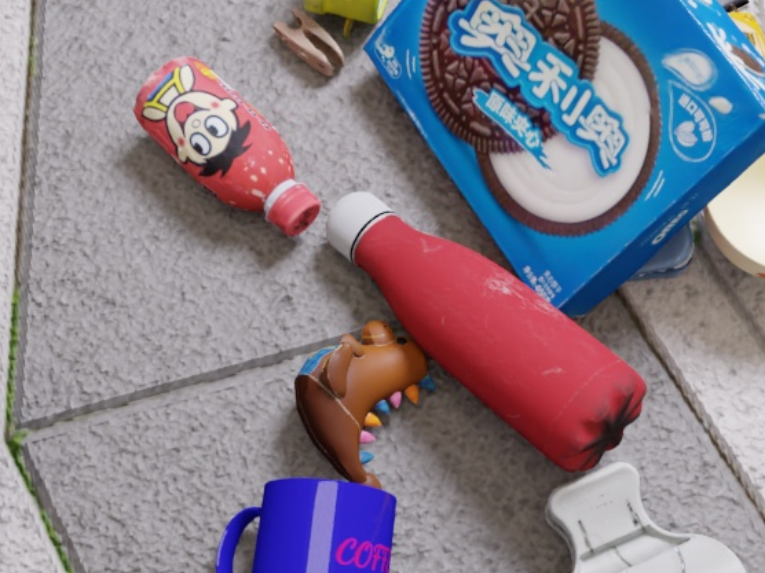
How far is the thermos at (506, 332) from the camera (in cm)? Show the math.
Edges: (336, 202), (621, 439)
Real size across the line of sight ≈ 23.1 cm
Size in the image = sqrt((621 - 336)^2 + (439 - 202)^2) = 371 px
Focal length ≈ 1260 px
Distance from the camera = focal length * real size / size in the image = 1260 * 23.1 / 371 = 78.5 cm
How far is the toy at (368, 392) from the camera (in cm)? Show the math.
Edges: (387, 325), (327, 460)
Real size across the line of sight ≈ 9.3 cm
Size in the image = sqrt((387 - 327)^2 + (460 - 325)^2) = 148 px
Distance from the camera = focal length * real size / size in the image = 1260 * 9.3 / 148 = 79.2 cm
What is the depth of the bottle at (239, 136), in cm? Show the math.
Edges: (150, 76), (310, 226)
Real size across the line of sight ≈ 14.5 cm
Size in the image = sqrt((310 - 150)^2 + (226 - 76)^2) = 219 px
Distance from the camera = focal length * real size / size in the image = 1260 * 14.5 / 219 = 83.4 cm
